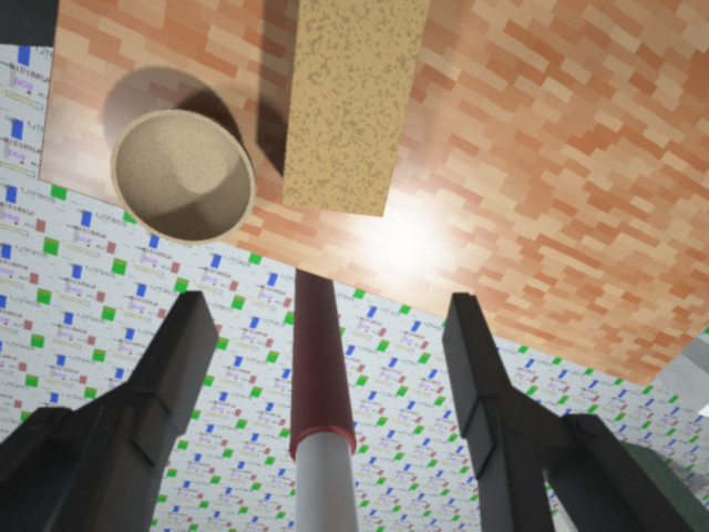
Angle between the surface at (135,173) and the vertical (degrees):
25
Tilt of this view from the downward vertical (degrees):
29
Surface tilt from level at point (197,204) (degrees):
42
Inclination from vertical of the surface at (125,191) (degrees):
7
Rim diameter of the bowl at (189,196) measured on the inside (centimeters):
10
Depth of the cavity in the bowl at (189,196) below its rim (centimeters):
5
